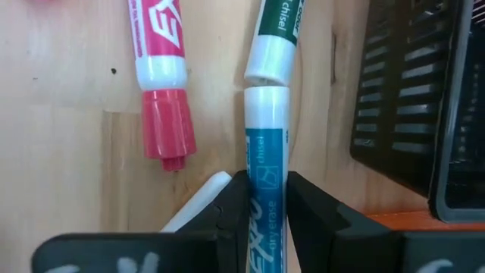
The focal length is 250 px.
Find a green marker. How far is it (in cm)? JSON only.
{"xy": [275, 40], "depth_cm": 8.5}
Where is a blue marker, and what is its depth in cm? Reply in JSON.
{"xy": [267, 98], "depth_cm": 8.5}
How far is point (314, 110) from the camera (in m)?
0.113
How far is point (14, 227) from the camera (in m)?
0.080
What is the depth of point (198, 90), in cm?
9.6
